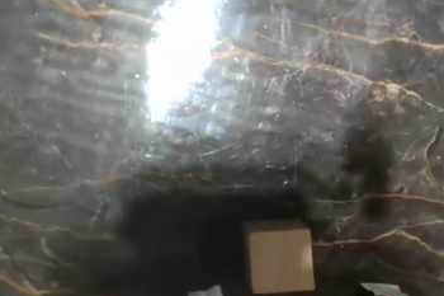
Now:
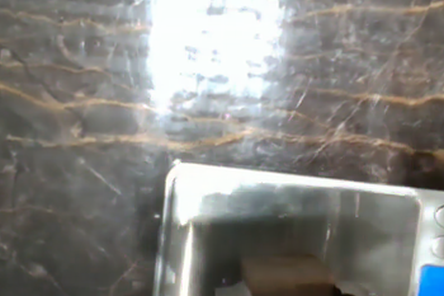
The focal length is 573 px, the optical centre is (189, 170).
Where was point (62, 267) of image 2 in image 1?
out of view
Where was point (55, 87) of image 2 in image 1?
[34, 277]
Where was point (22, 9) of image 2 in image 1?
[14, 216]
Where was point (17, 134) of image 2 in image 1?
out of view
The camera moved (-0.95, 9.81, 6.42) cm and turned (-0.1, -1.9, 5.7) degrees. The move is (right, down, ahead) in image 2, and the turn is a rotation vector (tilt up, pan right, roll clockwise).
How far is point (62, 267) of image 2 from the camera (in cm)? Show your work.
Match in image 1: out of view, so can't triangulate
Estimated depth ≈ 24.6 cm
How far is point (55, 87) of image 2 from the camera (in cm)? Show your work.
Match in image 1: (34, 277)
Lens distortion: small
With the camera's turn undone = (34, 277) rotated by (0.1, 1.9, -5.7) degrees = (65, 289)
Shift in y = 289 - 87 = 202 px
Pixels from centre = 289 - 170 = 119 px
Depth = (focal length · move down - pixels from centre · move ahead) / shift = (573 · 9.81 - 119 · 6.42) / 202 = (5621.13 - 763.98) / 202 = 4857.15 / 202 = 24.0 cm
